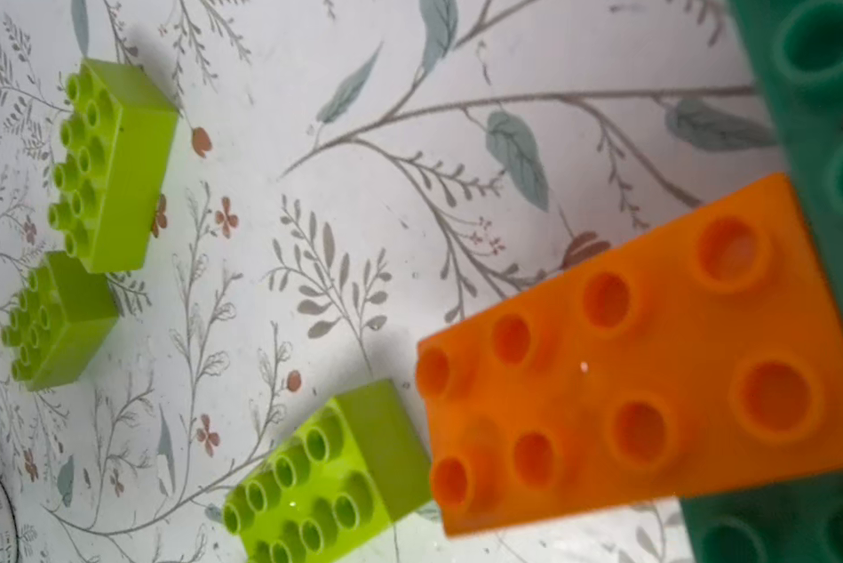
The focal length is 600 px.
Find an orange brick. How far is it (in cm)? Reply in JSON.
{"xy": [665, 374], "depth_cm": 7.3}
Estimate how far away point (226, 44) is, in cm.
18.6
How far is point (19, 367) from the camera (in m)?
0.260
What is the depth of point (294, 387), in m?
0.184
